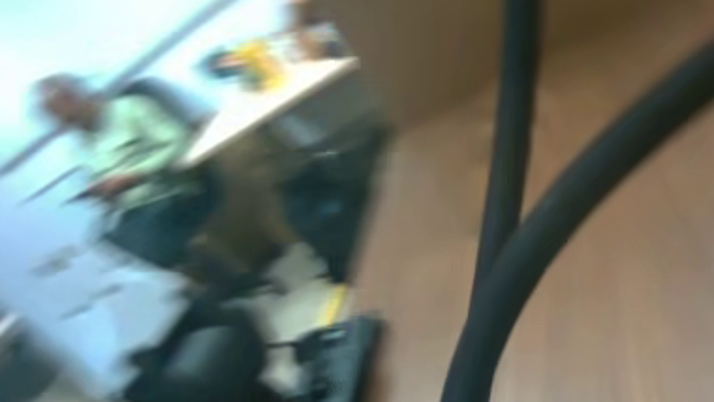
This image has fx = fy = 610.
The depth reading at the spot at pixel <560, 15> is 0.74 m.
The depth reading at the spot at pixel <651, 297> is 0.37 m.
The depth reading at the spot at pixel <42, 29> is 2.66 m.
